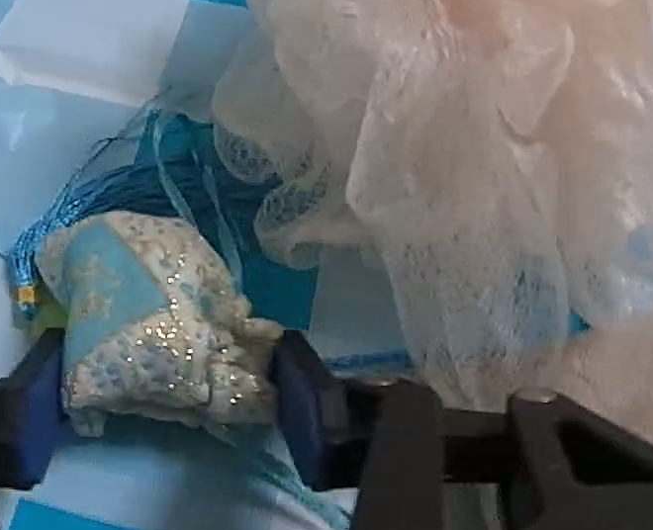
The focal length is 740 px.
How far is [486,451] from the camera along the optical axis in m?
0.10

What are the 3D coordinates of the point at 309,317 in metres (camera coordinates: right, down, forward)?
(-0.004, 0.013, 0.188)

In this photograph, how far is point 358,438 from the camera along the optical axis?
0.352 feet

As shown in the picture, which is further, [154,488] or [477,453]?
[154,488]

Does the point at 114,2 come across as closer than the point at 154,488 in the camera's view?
No

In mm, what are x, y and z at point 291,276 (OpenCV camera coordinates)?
(-9, 3, 192)

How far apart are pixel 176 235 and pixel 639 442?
96mm

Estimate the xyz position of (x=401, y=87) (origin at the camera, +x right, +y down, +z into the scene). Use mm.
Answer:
(13, -30, 123)

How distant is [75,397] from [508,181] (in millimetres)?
84

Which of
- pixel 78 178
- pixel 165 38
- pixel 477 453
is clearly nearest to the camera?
pixel 477 453

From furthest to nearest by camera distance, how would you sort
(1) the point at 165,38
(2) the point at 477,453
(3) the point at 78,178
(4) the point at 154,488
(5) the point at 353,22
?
(1) the point at 165,38, (3) the point at 78,178, (4) the point at 154,488, (5) the point at 353,22, (2) the point at 477,453

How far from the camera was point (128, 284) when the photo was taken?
0.14 m

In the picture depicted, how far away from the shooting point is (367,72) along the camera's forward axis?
124mm

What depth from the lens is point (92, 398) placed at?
127 mm

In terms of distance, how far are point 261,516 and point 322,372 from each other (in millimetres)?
56

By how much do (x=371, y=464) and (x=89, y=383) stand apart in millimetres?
63

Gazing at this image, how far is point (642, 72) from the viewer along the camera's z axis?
13.8 centimetres

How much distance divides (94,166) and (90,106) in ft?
0.07

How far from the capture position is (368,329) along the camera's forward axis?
190 mm

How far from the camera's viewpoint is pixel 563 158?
0.428 feet

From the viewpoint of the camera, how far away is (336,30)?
0.13 meters

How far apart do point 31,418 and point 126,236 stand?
49 mm
